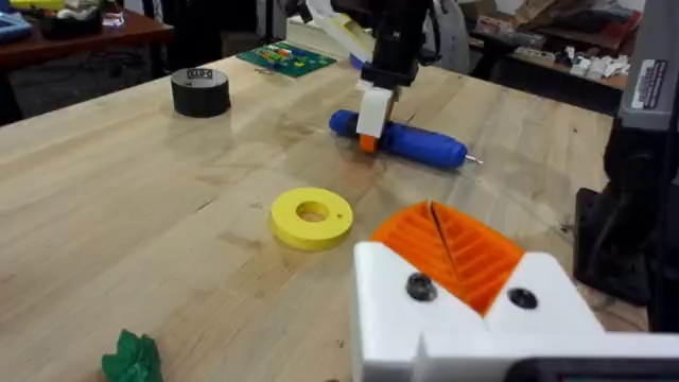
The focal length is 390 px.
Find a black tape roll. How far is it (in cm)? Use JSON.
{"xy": [202, 99], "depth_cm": 58.1}
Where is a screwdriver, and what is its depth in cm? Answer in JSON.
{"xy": [430, 148], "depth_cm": 54.1}
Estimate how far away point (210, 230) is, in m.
0.40
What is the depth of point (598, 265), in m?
0.42
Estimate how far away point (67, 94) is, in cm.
253.0
